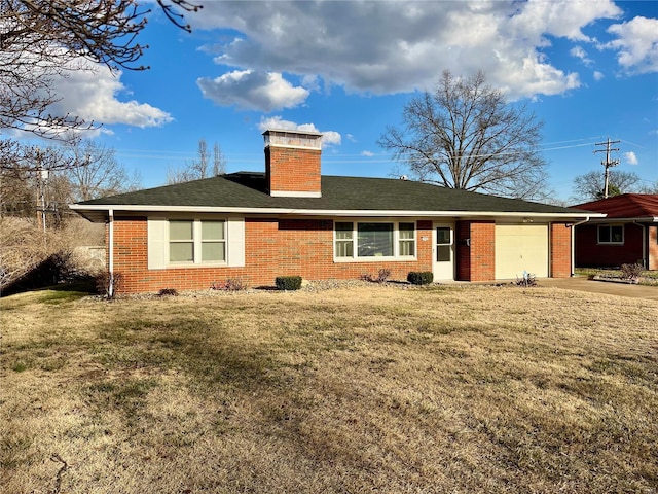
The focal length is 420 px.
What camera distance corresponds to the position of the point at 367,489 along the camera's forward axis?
8.86ft

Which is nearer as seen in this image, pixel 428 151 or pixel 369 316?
pixel 369 316

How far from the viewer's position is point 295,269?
43.0 ft

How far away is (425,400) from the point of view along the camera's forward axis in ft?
13.4

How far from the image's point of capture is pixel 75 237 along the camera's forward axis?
60.9 ft

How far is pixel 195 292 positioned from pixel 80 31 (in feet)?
29.5

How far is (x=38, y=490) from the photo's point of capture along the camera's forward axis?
8.76ft

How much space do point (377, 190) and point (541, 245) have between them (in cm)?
642

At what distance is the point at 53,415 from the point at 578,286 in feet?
45.3

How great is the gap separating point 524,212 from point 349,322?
980 centimetres

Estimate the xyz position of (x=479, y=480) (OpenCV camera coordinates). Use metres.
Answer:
(1.01, 1.57, 2.82)

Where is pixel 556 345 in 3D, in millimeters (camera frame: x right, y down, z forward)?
(3299, 1422, 6066)

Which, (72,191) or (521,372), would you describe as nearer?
(521,372)

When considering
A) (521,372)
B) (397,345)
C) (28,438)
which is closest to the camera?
(28,438)

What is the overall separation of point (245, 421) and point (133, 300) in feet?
25.7

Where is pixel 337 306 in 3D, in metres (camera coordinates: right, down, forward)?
(0.19, 1.30, 9.23)

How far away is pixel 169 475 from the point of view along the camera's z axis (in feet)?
9.31

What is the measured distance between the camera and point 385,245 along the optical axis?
14.1 meters

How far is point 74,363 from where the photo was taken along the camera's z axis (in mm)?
5211

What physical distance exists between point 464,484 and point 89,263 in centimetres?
1866

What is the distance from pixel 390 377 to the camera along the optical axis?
15.6ft

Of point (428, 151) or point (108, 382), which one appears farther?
point (428, 151)

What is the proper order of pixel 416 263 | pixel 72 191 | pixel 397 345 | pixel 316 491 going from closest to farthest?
pixel 316 491, pixel 397 345, pixel 416 263, pixel 72 191
